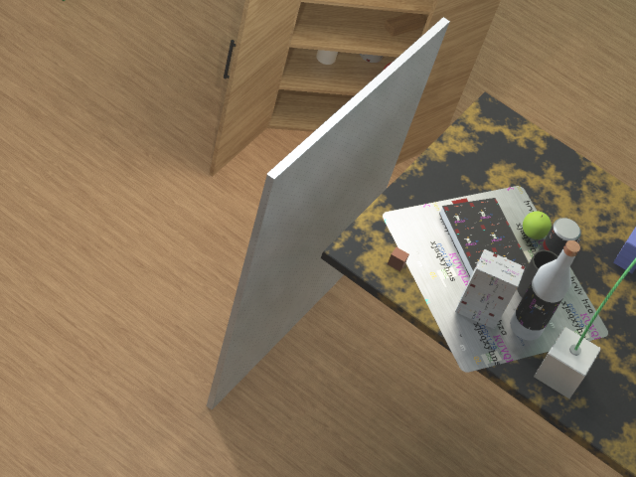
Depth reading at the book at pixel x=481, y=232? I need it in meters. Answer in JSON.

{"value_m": 3.02}

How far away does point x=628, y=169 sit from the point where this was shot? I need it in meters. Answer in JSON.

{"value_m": 4.58}

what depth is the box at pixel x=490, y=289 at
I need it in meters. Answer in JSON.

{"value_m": 2.80}

